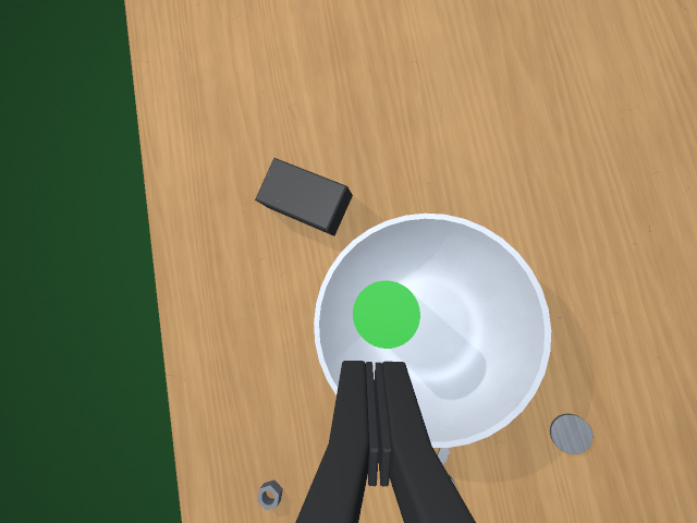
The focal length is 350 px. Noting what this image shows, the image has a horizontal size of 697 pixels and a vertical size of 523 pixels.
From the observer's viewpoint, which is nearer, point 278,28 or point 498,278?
point 498,278

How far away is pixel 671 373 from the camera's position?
0.601 ft

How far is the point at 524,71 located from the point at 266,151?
0.565ft

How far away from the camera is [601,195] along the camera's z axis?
0.648 feet

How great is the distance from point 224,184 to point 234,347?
11.2cm

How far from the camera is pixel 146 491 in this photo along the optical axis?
1100 millimetres

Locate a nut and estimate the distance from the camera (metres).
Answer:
(266, 499), 0.212 metres

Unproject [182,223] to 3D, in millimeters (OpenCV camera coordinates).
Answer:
(-118, -27, 245)

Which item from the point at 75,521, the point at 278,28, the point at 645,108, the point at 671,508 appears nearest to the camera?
the point at 671,508

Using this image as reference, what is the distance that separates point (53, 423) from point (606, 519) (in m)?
1.581

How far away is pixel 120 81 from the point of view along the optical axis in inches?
50.23

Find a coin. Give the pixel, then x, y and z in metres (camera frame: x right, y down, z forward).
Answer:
[571, 434], at (0.121, 0.093, 0.187)

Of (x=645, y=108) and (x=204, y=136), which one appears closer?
(x=645, y=108)

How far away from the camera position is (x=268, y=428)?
219mm

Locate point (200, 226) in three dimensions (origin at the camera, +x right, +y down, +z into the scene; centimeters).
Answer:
(-10.4, -2.5, 24.2)

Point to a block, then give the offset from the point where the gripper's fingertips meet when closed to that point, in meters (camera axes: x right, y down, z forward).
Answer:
[304,196], offset (-0.034, -0.073, 0.106)

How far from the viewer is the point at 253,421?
0.222 m

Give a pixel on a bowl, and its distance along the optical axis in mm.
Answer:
[462,324], 201 mm

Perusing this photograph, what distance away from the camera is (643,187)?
0.637 ft

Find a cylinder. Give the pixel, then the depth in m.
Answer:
(386, 314), 0.170 m

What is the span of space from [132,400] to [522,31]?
1.376 metres

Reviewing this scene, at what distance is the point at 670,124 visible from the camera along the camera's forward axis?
19.5cm
